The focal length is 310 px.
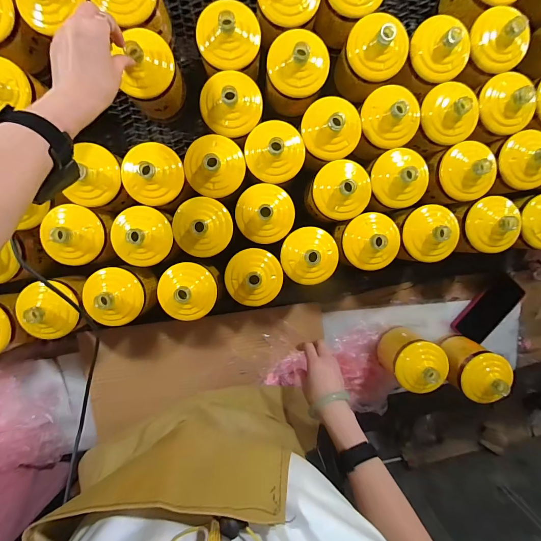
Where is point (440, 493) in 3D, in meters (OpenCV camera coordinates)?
(0.929, 1.217, 1.667)

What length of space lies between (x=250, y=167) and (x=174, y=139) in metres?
0.218

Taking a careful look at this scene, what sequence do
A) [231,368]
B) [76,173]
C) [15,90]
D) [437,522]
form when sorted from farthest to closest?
[437,522]
[231,368]
[15,90]
[76,173]

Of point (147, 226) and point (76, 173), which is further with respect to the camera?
point (147, 226)

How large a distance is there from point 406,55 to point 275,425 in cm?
62.3

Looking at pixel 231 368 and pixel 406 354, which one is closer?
pixel 406 354

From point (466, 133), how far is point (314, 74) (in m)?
0.276

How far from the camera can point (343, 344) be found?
2.157 feet

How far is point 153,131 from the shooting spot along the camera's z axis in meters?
0.613

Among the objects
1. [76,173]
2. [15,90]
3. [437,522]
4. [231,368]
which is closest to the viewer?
[76,173]

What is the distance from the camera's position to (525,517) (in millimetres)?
1466

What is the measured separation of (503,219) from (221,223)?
46.7 cm

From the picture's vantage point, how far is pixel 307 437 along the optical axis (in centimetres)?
58.3

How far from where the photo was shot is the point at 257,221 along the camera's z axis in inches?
19.65

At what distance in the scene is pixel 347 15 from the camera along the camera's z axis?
1.601 feet

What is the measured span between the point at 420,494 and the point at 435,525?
14.2 centimetres

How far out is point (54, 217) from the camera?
1.615 ft

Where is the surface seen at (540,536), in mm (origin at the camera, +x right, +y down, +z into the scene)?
(1236, 1220, 1401)

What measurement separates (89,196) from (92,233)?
2.26 inches

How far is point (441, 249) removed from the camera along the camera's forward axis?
1.720 ft

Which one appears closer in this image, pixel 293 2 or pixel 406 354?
pixel 293 2

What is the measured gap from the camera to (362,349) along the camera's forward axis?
2.188ft

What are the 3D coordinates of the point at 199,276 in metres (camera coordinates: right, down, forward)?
(-0.121, 0.011, 0.523)
